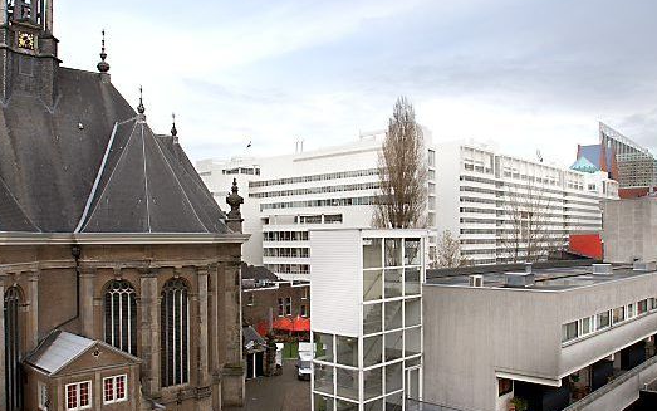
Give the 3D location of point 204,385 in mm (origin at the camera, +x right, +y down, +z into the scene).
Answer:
(-6246, 9078, 31577)

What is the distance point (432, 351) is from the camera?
1989 centimetres

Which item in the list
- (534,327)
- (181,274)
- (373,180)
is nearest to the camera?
(534,327)

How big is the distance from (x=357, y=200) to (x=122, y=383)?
160 feet

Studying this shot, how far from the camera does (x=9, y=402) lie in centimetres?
2689

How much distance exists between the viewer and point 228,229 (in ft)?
118

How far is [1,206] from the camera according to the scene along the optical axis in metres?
27.3

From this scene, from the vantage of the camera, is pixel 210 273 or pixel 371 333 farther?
pixel 210 273

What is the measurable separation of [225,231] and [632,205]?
2384cm

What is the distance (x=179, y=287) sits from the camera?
32181mm

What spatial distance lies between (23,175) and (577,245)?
2327 inches

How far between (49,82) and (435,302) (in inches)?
967

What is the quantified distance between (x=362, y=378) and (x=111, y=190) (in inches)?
730

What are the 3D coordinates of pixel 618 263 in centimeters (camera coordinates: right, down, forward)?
(1740, 349, 3727)

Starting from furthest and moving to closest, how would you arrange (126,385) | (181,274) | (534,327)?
(181,274) > (126,385) > (534,327)

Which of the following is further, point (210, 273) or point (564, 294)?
point (210, 273)

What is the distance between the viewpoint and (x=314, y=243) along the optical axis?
19.0 metres

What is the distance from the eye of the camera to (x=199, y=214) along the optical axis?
3414 cm

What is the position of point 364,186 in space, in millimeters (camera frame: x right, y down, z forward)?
(4283, -2124, 73051)

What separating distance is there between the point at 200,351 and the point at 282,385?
10.6 metres

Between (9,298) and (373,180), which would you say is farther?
(373,180)

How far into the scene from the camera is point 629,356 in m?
26.6

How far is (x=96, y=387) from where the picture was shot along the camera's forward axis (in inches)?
1032
